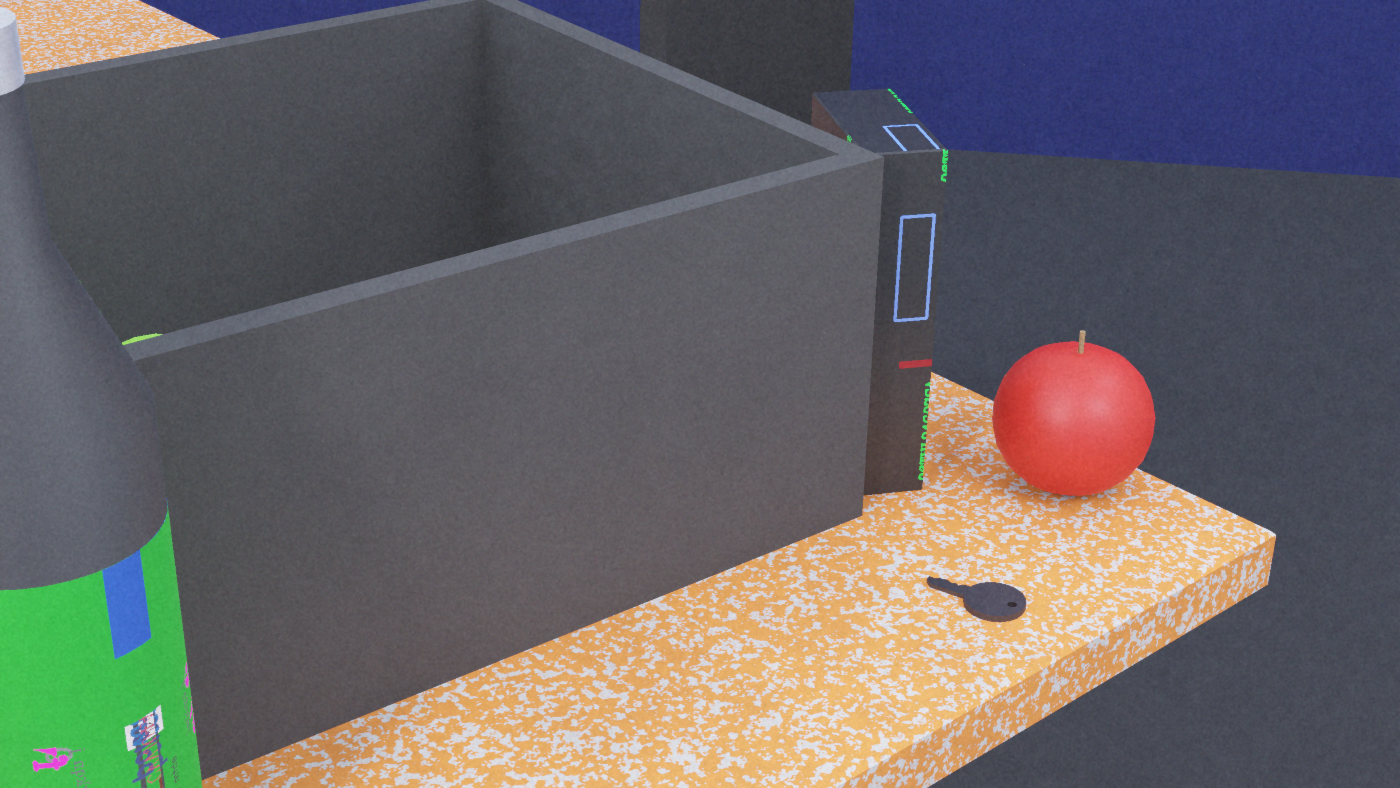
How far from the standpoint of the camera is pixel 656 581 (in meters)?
0.826

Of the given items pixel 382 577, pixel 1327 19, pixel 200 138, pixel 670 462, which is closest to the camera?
pixel 382 577

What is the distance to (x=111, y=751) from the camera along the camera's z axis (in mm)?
589

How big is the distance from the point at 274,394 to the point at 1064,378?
14.39 inches

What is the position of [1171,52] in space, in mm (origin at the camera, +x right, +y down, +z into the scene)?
(795, -576, 3364)

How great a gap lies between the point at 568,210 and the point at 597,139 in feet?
0.171

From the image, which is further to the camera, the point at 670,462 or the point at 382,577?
the point at 670,462

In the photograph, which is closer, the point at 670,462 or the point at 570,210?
the point at 670,462

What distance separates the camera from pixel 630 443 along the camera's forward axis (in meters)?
0.787

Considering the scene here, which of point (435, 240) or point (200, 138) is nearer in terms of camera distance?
point (200, 138)

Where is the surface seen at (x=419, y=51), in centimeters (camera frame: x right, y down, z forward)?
(-14.0, -17.1, 99.7)

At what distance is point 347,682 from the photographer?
743mm

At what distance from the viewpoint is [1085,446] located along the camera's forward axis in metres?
0.872

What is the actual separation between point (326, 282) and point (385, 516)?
1.037 ft

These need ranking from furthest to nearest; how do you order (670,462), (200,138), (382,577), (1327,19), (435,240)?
(1327,19) > (435,240) > (200,138) > (670,462) > (382,577)

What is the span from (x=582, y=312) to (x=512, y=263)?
0.041m

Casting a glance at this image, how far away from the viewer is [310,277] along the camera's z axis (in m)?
1.008

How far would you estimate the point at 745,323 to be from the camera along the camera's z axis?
80.1cm

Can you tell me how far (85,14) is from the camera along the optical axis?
155.5cm

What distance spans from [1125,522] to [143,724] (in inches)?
18.28

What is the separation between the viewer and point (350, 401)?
69.6 centimetres

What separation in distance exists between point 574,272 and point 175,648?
0.212 metres

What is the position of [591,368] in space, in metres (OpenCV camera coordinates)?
(-0.041, -0.010, 0.759)
